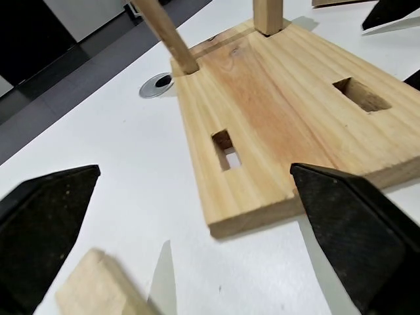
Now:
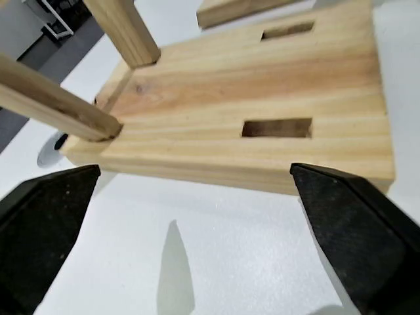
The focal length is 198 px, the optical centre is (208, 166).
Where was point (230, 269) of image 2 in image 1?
hidden
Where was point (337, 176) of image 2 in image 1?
on the gripper
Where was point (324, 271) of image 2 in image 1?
out of view
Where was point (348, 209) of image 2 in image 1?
on the gripper
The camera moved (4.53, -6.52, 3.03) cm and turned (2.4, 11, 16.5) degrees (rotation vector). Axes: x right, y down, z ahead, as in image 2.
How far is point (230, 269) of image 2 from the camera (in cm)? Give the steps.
Same point in image 1: hidden, so can't triangulate
Depth ~ 11.7 cm
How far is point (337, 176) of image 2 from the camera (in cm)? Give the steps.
Same point in image 1: it moves with the camera, so can't triangulate
Depth ~ 6.7 cm
